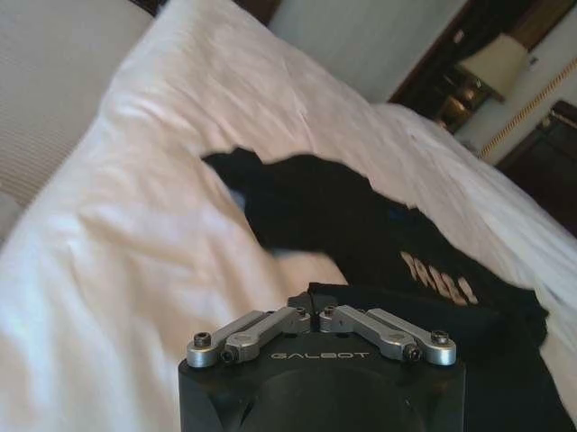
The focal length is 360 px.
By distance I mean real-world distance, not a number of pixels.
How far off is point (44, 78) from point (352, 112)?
846mm

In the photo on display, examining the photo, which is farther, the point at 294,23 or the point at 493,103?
the point at 294,23

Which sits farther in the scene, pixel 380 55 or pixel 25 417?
pixel 380 55

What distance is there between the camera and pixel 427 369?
0.121 metres

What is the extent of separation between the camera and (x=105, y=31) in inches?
38.58

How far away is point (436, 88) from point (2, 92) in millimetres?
3795

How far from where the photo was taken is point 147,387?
0.217 m

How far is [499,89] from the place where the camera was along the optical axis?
2351 millimetres

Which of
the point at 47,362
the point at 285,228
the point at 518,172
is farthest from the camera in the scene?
the point at 518,172

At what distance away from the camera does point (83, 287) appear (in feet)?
0.803

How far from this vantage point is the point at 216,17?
1089 millimetres

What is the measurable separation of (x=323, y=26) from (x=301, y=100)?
284.7 cm

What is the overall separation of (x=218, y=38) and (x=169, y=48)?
0.904 ft

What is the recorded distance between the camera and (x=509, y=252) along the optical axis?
103.7cm

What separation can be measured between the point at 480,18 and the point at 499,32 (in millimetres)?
213

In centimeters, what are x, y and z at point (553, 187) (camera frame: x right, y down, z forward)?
(151.9, -19.2, 204.6)

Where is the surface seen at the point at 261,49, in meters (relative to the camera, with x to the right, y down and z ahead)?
(-0.085, -0.504, 1.043)

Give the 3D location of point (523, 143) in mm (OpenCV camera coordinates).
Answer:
(1486, -495, 2259)

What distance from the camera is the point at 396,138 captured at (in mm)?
1269

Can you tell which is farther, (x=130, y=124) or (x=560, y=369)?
(x=560, y=369)

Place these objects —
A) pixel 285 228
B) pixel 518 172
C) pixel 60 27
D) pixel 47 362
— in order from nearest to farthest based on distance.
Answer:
pixel 47 362
pixel 285 228
pixel 60 27
pixel 518 172

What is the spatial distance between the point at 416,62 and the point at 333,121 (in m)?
3.237

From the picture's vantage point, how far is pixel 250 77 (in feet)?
2.665
